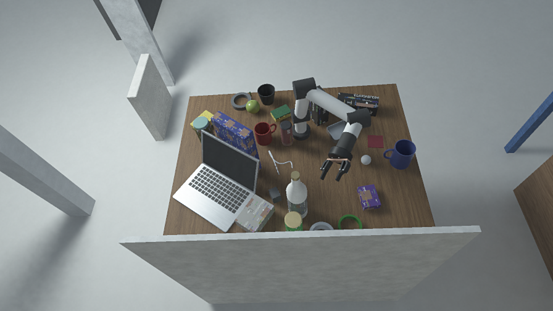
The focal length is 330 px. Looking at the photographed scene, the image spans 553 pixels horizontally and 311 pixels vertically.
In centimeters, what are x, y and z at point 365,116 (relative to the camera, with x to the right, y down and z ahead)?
(30.3, -13.2, 113.3)

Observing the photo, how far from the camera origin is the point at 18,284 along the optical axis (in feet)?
7.107

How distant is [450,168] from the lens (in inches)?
92.70

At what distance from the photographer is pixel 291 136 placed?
1494mm

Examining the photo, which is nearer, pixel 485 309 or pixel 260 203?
pixel 260 203

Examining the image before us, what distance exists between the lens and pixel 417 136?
8.288 feet

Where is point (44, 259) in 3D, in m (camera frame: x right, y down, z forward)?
(-1.569, 0.704, 2.244)

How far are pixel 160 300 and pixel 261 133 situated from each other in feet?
4.131

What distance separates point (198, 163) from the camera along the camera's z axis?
1.542m

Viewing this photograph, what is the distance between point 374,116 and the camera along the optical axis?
1.601 metres

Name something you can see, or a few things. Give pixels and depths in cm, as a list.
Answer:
- can (293, 221): 121.7 cm
- tile (375, 141): 152.0 cm
- sponge (281, 113): 162.6 cm

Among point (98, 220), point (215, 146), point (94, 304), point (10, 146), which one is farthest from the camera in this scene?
point (98, 220)

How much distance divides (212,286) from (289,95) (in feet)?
3.328

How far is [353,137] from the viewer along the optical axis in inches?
44.06

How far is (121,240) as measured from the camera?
1057mm

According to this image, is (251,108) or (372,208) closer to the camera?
(372,208)

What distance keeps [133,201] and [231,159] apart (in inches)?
54.73

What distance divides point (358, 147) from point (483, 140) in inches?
58.74
